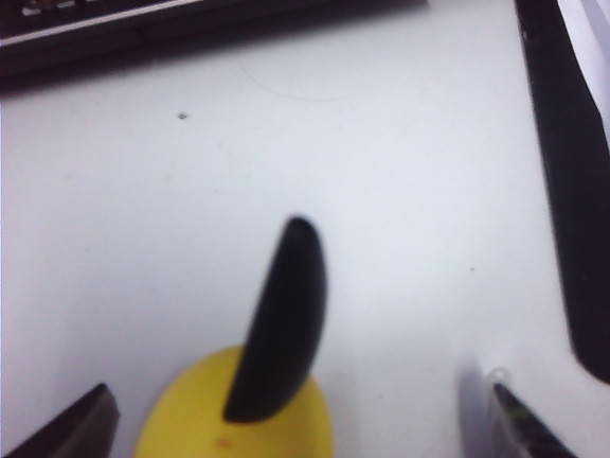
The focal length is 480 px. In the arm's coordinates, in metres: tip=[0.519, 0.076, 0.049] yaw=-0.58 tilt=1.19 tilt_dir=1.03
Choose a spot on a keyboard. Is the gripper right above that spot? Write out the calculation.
Keyboard: pixel (71, 2)
Going straight down, the gripper lands at: (311, 409)
Offset right in the image: about -0.076 m
Offset up in the image: about 0.108 m
Image right, in the arm's axes = (cos(yaw), sin(yaw)) = (cos(-0.58), sin(-0.58)) = (0.836, -0.548)
Image up, in the arm's axes = (-sin(yaw), cos(yaw)) = (0.548, 0.836)
Move = offset right * image right + offset up * image up = -0.076 * (0.836, -0.548) + 0.108 * (0.548, 0.836) = (-0.004, 0.132) m
Target = tip + move = (0.519, 0.076) + (-0.004, 0.132) = (0.515, 0.208) m
Length of the move = sqrt((-0.004)^2 + 0.132^2) = 0.132 m
Lined up (within 0.02 m)? 0.132 >= 0.02, so no
